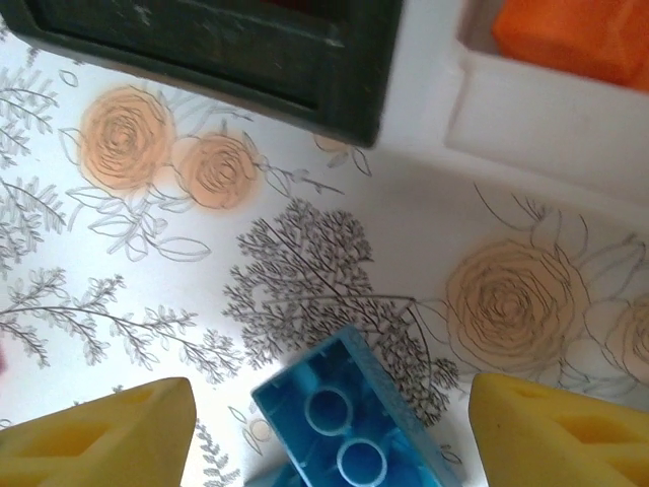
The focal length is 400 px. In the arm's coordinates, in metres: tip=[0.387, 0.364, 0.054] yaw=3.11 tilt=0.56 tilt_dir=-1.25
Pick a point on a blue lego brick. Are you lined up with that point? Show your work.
Blue lego brick: pixel (350, 431)
Spot straight below the gripper: (345, 375)
Error right in the image ≈ 0.001 m
Error up in the image ≈ -0.013 m
Image right, in the arm's axes = (cos(yaw), sin(yaw)) = (cos(3.11), sin(3.11)) = (-1.000, 0.032)
Image up, in the arm's axes = (-sin(yaw), cos(yaw)) = (-0.032, -1.000)
Move = error right × image right + error up × image up = 0.001 × (-1.000, 0.032) + (-0.013) × (-0.032, -1.000) = (-0.001, 0.013) m
New position = tip + move = (0.387, 0.364) + (-0.001, 0.013) = (0.386, 0.377) m
Distance to move = √((-0.001)² + 0.013²) = 0.013 m
Lined up (within 0.02 m)? 0.013 < 0.02, so yes
